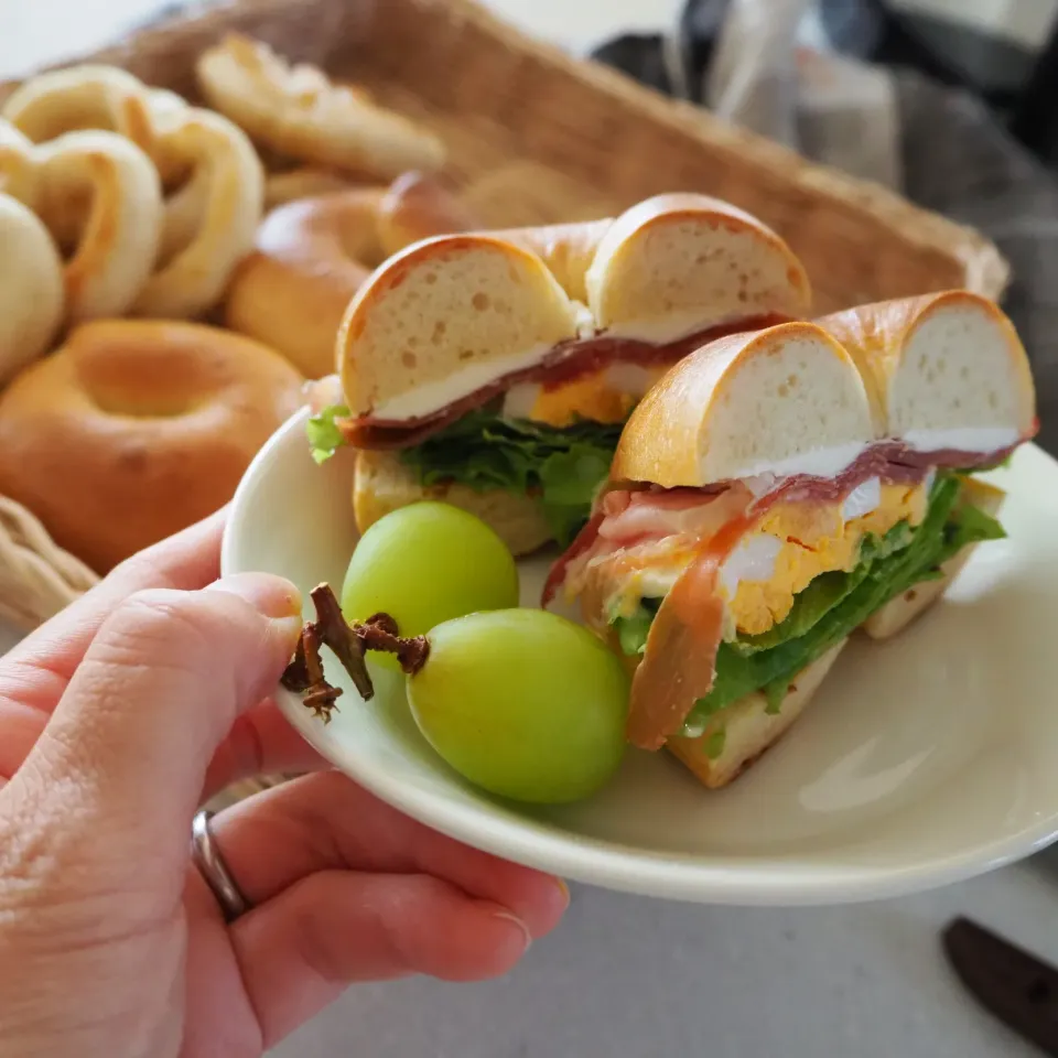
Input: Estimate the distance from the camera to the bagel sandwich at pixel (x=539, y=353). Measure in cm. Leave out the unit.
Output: 33.4
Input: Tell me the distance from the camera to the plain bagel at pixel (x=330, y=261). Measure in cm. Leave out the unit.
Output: 46.6
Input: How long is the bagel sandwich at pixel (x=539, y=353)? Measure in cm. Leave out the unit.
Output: 10.5
